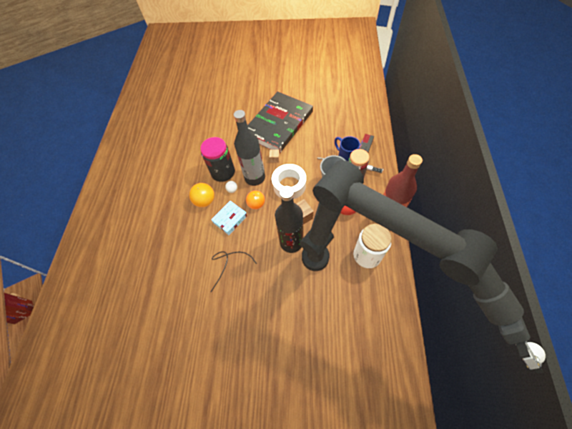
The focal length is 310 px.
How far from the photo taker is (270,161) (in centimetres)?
114.4

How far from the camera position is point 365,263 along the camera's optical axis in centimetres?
91.1

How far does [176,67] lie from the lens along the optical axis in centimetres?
142.6

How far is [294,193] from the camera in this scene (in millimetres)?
1041

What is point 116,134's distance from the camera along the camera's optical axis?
1.25 meters

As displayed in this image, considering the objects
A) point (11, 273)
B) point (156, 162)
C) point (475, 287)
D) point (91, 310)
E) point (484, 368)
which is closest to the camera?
point (475, 287)

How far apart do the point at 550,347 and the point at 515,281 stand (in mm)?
135

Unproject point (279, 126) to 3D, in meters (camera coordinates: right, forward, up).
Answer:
(-0.026, 1.187, 0.333)

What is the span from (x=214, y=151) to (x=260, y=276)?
42.0cm

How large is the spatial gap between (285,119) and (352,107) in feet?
0.92

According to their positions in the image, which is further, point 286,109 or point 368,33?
point 368,33

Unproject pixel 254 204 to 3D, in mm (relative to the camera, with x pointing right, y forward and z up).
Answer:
(-101, 1018, 34)

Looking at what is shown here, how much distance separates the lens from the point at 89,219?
1.08 m

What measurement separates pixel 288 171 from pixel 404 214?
2.006 feet

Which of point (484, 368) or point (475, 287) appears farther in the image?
point (484, 368)

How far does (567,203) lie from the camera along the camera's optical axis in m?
1.95

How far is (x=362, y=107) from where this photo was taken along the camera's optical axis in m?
1.25
